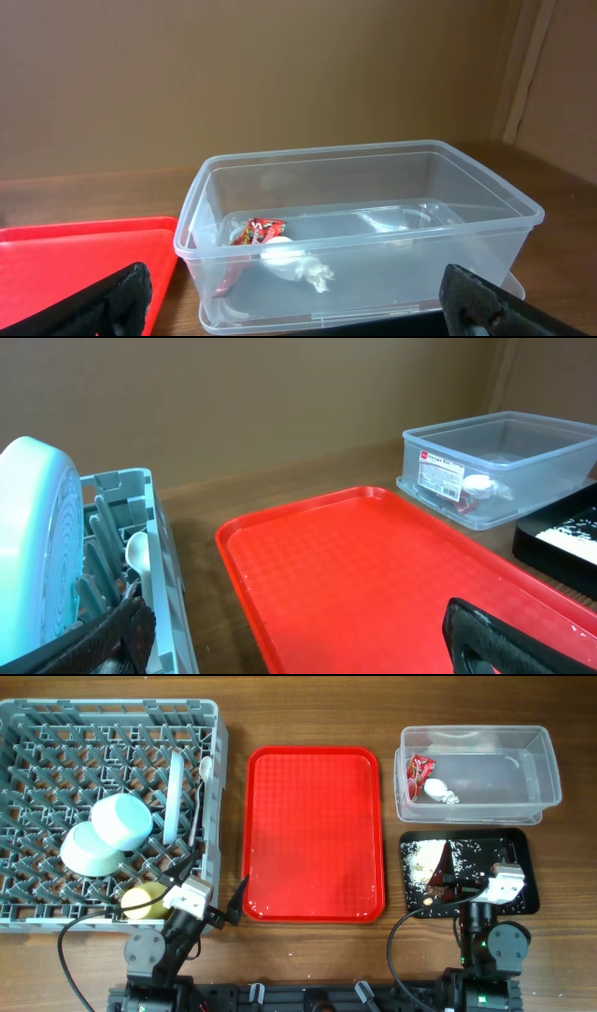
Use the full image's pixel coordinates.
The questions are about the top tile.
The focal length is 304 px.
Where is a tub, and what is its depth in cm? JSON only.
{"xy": [372, 159], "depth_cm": 39.8}
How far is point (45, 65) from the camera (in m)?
0.505
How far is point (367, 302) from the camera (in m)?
0.274
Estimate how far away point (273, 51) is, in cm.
53.9
